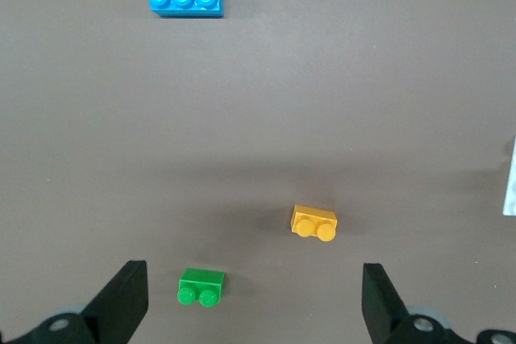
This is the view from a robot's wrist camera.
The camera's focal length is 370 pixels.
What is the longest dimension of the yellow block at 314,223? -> 6.6cm
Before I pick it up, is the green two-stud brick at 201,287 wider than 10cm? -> no
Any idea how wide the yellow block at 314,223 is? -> 4.2cm
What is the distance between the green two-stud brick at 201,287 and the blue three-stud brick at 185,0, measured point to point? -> 40.4cm
